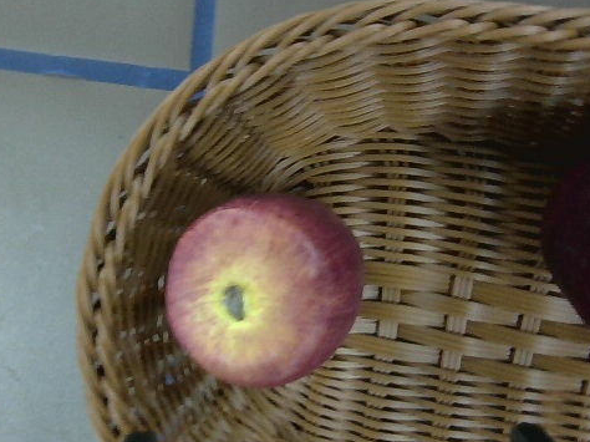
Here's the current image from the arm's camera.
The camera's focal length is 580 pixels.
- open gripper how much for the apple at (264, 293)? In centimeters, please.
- Best guess: 7cm.
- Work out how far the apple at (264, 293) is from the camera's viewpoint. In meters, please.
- Roughly 0.20m.
